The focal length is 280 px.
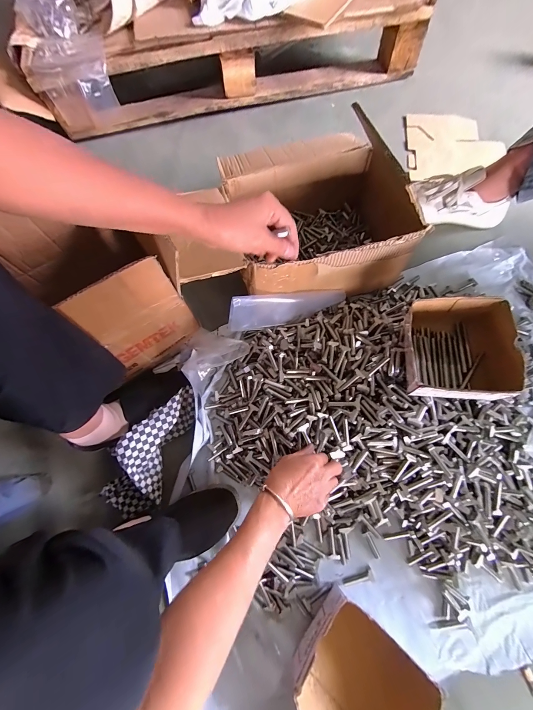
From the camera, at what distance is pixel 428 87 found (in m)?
0.878

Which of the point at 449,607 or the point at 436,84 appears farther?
the point at 436,84

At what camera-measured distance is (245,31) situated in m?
0.720

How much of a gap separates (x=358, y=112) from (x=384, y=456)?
0.604 metres

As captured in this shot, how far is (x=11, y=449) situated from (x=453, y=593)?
853 millimetres

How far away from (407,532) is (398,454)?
0.499 ft

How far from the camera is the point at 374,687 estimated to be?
0.429 m

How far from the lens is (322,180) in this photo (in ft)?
2.039

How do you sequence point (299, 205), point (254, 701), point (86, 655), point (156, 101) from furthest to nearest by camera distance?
point (156, 101) > point (299, 205) > point (254, 701) > point (86, 655)

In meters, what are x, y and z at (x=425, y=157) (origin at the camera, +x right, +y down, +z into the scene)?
(0.442, -0.549, 0.771)

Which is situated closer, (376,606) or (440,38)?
(376,606)

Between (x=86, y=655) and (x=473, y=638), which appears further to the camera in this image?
(x=473, y=638)

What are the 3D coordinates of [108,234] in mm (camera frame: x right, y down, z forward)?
(-314, -239, 554)

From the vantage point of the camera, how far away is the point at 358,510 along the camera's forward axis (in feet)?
1.646

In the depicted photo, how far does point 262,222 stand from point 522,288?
2.229 ft

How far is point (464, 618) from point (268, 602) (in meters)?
0.320

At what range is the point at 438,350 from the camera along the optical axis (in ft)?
1.562

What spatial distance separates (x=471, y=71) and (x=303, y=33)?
57.2cm

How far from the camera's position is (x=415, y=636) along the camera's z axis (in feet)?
1.500

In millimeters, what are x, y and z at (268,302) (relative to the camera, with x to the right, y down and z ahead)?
(5, -100, 533)

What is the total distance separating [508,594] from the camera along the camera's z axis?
0.466m

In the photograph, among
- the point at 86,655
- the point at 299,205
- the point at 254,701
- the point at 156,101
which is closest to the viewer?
the point at 86,655

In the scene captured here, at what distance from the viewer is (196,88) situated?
2.936 ft
